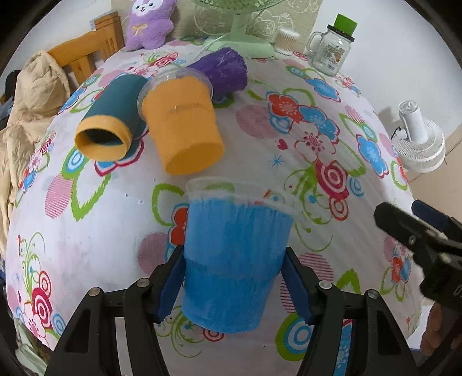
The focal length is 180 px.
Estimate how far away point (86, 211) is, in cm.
13.6
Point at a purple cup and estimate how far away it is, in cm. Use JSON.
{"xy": [222, 69], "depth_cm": 16.2}
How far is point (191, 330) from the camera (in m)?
0.113
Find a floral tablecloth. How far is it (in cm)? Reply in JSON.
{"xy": [288, 161], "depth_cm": 18.5}
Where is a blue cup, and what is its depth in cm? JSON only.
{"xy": [234, 260], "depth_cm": 8.8}
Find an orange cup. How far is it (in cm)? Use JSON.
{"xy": [184, 121], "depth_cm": 12.0}
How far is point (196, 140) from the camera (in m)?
0.121
